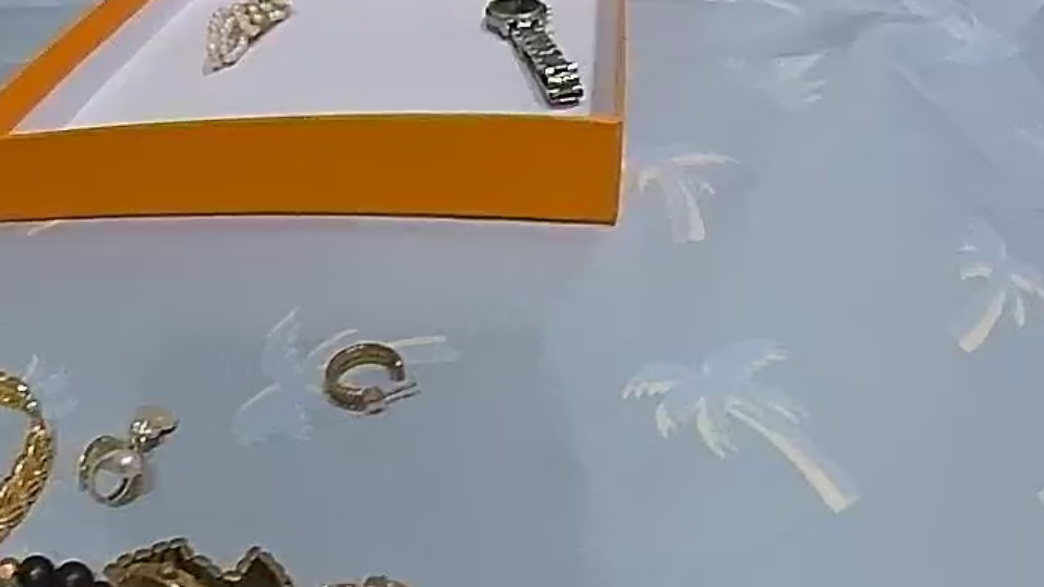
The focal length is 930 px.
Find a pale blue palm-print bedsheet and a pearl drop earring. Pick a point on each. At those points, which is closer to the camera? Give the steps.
Pale blue palm-print bedsheet: at (981, 476), depth ≈ 16.4 cm
Pearl drop earring: at (119, 461), depth ≈ 18.9 cm
Compare the depths: 16.4 < 18.9
Answer: pale blue palm-print bedsheet
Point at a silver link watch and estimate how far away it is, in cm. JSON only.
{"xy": [539, 45], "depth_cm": 30.5}
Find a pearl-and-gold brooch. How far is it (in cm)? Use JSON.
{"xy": [243, 23], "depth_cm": 35.5}
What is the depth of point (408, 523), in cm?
17.7
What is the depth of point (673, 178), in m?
0.253
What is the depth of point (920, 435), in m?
0.175
